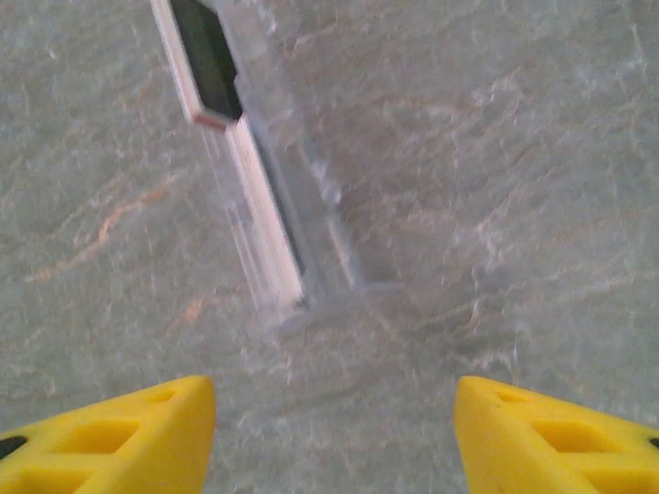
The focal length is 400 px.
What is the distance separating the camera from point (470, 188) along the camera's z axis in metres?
0.237

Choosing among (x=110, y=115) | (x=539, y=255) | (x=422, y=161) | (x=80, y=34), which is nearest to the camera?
(x=539, y=255)

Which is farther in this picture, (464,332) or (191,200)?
(191,200)

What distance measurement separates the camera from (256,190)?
0.569 ft

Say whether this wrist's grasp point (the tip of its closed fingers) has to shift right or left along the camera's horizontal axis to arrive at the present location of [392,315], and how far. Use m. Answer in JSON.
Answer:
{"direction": "right", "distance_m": 0.036}

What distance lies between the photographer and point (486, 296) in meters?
0.228

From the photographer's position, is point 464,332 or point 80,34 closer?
point 464,332

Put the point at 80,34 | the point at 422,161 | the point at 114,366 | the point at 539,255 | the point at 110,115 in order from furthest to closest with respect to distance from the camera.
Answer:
the point at 80,34 > the point at 110,115 > the point at 114,366 > the point at 422,161 > the point at 539,255

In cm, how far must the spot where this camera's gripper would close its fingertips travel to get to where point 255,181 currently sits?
10.7

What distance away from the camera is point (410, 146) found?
0.826 feet

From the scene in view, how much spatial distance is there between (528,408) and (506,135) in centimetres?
19.6

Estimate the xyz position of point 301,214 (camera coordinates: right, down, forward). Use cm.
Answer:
(-2.2, -2.0, 27.2)

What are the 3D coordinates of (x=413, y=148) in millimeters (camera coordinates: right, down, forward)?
(50, -59, 251)

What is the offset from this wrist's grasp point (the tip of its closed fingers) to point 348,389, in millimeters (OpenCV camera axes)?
(9, 55, 156)

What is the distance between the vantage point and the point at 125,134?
0.334 m

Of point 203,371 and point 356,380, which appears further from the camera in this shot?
point 203,371

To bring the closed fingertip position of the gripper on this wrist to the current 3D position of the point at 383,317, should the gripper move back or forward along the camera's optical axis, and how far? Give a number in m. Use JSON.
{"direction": "forward", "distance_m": 0.153}

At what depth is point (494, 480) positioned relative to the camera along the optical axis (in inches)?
2.84

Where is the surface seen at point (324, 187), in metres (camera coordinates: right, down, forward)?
(-0.006, -0.037, 0.268)

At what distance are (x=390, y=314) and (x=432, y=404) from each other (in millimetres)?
57

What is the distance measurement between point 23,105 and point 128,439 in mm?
445

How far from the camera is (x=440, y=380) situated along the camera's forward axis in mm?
232

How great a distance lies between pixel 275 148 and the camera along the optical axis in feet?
0.933

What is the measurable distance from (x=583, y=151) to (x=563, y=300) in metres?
0.082

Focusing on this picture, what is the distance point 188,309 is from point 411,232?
0.561 feet

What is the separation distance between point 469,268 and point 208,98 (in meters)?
0.166

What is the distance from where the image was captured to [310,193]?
27.2 cm
